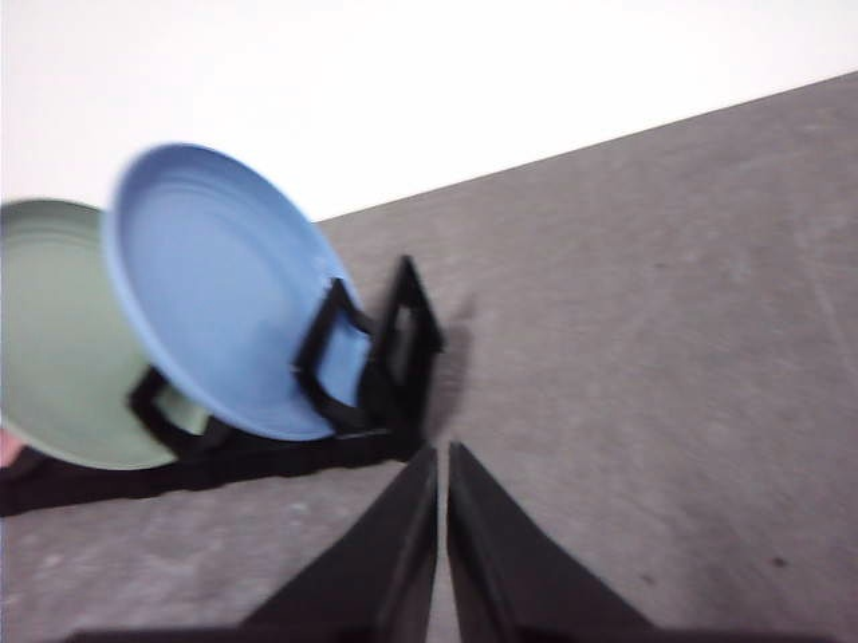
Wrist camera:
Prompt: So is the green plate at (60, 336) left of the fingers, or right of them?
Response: left

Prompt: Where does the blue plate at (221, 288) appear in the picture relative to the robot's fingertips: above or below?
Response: above

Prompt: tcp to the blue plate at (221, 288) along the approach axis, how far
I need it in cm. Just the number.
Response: 25.8

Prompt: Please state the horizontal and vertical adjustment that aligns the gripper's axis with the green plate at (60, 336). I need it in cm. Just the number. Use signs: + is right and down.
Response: -25.0, 8.3

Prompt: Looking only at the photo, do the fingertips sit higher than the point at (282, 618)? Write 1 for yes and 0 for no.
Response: 1

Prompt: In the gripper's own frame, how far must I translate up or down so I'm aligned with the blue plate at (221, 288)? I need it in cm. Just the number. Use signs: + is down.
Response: 4.8

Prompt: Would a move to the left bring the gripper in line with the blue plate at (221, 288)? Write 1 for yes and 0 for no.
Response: 1

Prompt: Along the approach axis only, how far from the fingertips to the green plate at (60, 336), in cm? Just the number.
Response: 26.6

